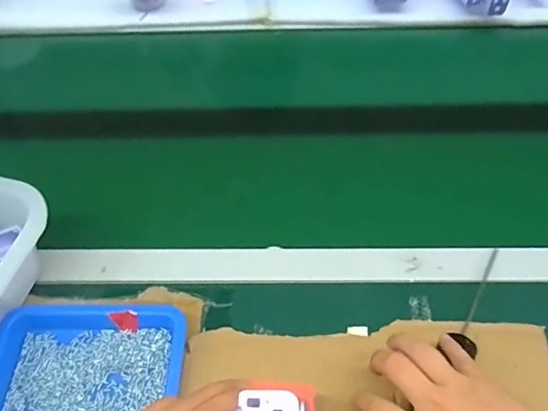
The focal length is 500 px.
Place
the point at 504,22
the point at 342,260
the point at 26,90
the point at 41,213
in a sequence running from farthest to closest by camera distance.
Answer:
the point at 26,90 → the point at 504,22 → the point at 342,260 → the point at 41,213

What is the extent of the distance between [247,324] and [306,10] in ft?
1.769

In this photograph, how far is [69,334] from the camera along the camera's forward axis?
47.0cm

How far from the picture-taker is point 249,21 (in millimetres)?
797

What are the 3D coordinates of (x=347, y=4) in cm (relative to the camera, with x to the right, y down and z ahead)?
(11.6, -31.2, 81.6)

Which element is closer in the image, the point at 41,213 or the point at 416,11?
the point at 41,213

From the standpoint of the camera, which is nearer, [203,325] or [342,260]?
[203,325]

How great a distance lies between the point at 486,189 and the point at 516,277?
162 mm

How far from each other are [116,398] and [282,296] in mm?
184

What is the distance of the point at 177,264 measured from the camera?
1.746 feet

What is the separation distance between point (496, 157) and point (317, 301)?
30.4 centimetres

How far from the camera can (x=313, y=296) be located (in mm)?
499

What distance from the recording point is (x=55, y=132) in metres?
0.704

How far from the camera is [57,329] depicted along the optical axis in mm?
473

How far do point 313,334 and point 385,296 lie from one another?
0.089m

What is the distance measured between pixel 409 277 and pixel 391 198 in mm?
165

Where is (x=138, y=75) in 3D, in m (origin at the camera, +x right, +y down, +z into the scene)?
(-0.291, -0.275, 1.104)

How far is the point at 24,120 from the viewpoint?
70.2 centimetres

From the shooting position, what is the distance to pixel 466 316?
0.467 meters

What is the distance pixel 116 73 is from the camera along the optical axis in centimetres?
107.5

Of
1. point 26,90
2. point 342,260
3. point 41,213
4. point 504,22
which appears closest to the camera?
point 41,213

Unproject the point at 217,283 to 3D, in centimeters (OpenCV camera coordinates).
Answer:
(-5.8, 8.3, 50.8)
